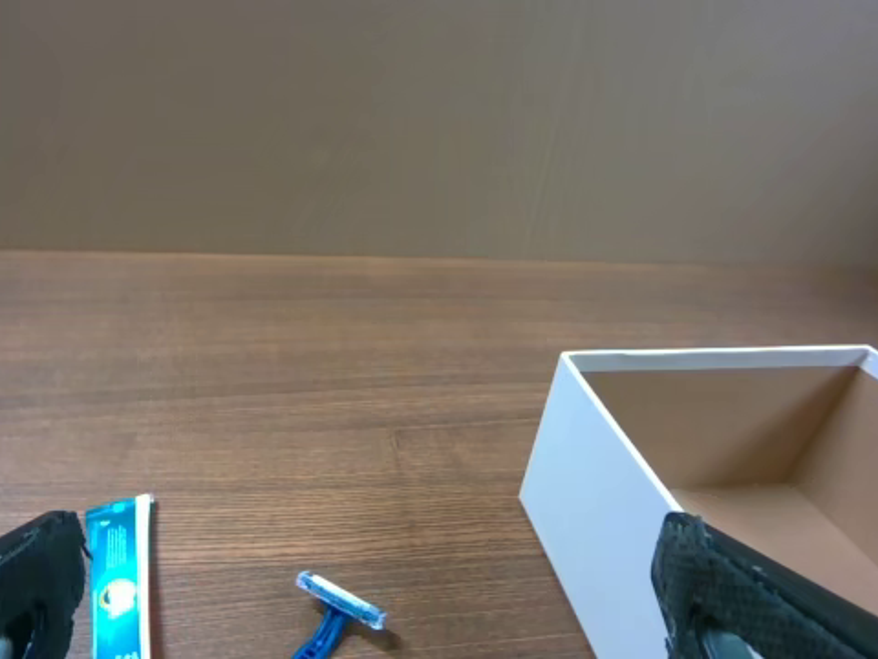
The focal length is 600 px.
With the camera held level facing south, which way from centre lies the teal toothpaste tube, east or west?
east

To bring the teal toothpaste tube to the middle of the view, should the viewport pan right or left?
left

